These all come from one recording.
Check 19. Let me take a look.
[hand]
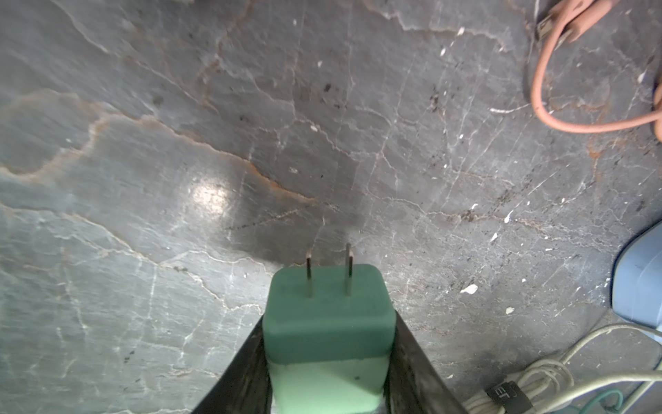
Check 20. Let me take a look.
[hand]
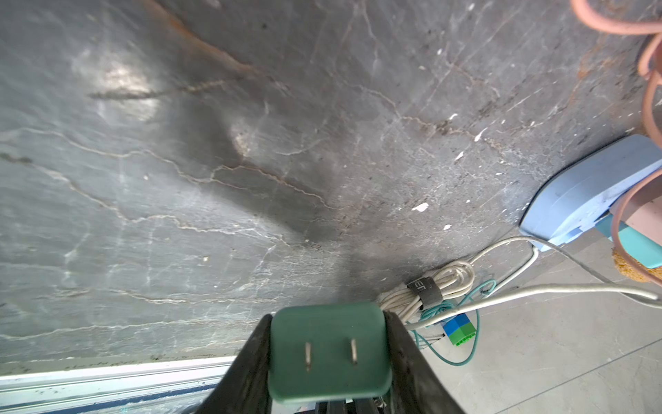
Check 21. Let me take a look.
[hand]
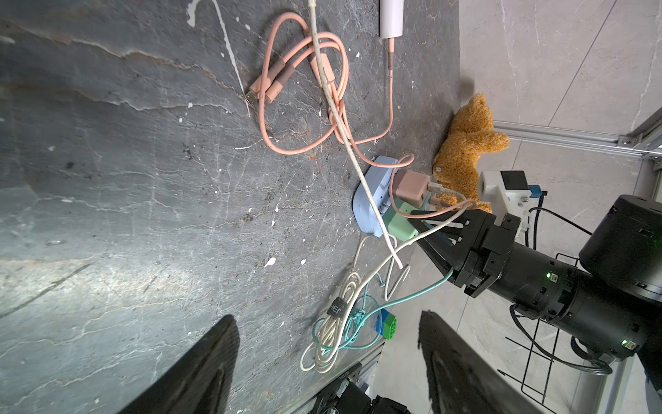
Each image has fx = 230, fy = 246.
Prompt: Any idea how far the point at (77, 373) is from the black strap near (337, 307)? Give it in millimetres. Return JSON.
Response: {"estimate_mm": 261}

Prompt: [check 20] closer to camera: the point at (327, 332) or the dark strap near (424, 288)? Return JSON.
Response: {"estimate": "point at (327, 332)"}

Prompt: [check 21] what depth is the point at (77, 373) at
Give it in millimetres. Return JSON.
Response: {"estimate_mm": 126}

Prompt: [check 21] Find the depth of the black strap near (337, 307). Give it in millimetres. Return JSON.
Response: {"estimate_mm": 334}

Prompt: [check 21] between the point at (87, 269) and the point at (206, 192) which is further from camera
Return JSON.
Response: {"estimate": "point at (206, 192)"}

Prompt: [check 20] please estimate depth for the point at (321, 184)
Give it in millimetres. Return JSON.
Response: {"estimate_mm": 108}

